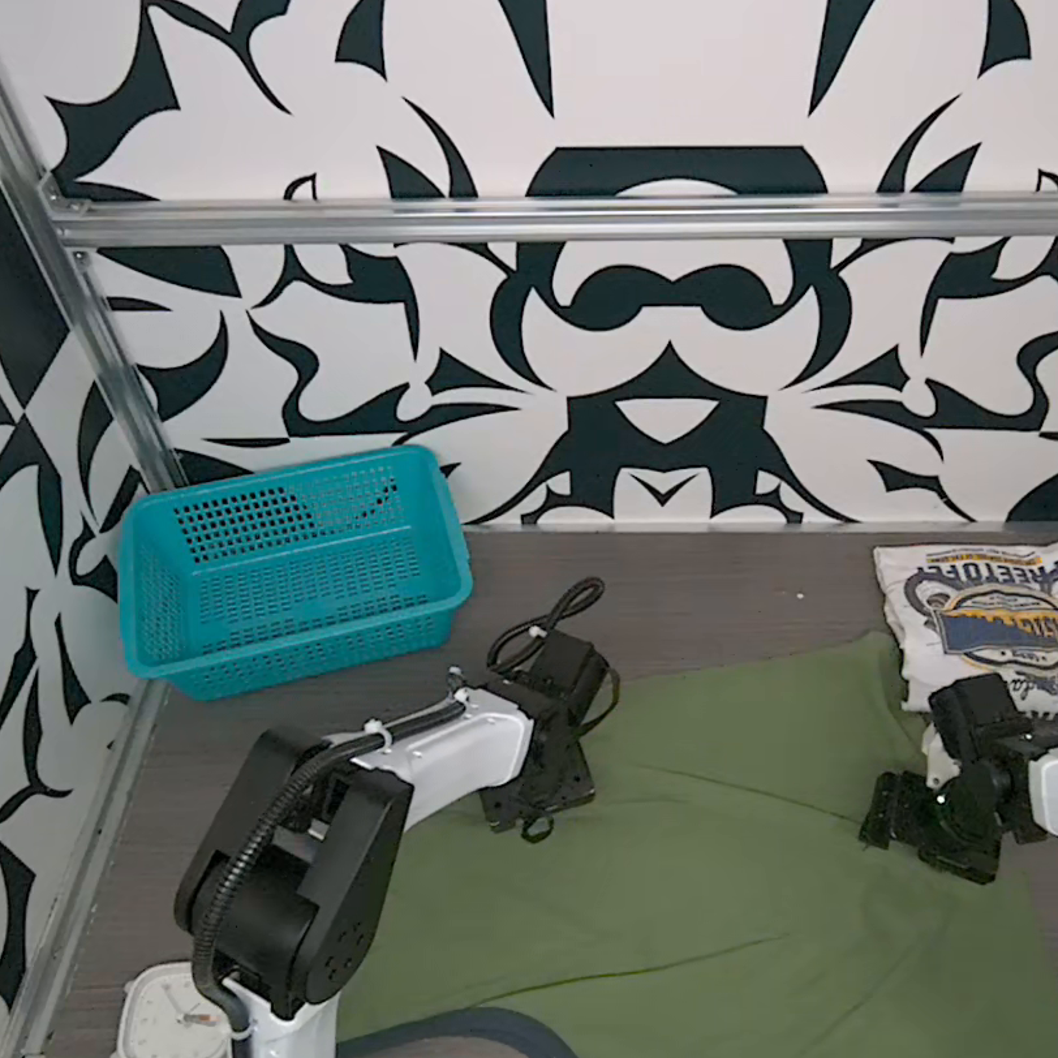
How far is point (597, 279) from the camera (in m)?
1.027
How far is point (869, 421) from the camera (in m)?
1.183
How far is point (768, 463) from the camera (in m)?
1.224
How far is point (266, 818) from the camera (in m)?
0.467
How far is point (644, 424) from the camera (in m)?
1.175
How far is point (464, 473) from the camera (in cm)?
121.4
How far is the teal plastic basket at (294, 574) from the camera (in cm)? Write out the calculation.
Opposite edges: (119, 603), (469, 546)
Real span: about 36.9 cm
Span in the image = sqrt((469 - 119)^2 + (603 - 546)^2) = 355 px
Focal length: about 990 px
Distance from the camera = focal length * real span / span in the image = 990 * 36.9 / 355 = 102.9 cm
